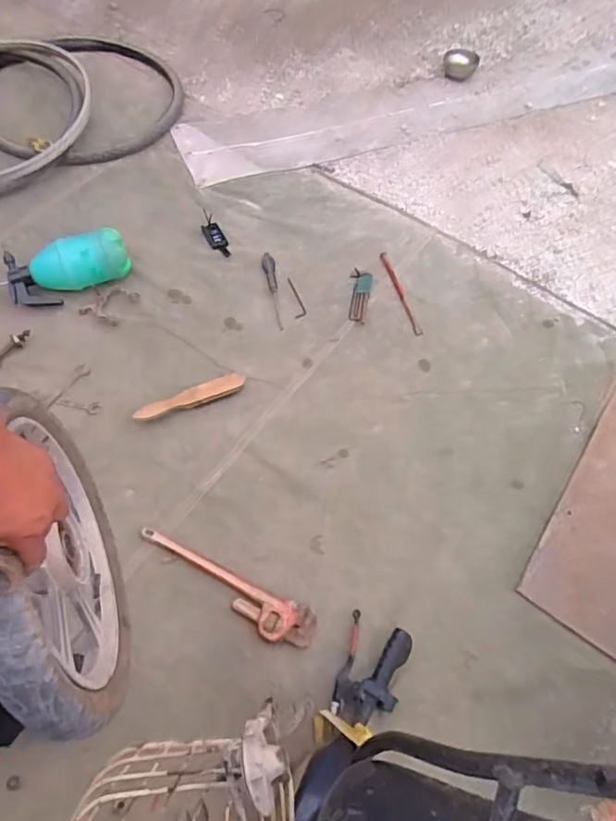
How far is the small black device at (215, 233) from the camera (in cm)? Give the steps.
Opposite edges: (202, 209), (230, 255)
Actual span ≈ 15.0 cm
Span in the image = sqrt((230 - 202)^2 + (255 - 209)^2) = 54 px
Focal length ≈ 520 px
Distance = focal length * actual span / span in the image = 520 * 15.0 / 54 = 144.4 cm
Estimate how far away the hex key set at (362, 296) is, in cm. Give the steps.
Opposite edges: (363, 271), (357, 323)
Actual span ≈ 13.8 cm
Span in the image = sqrt((363 - 357)^2 + (323 - 271)^2) = 52 px
Distance = focal length * actual span / span in the image = 520 * 13.8 / 52 = 138.0 cm
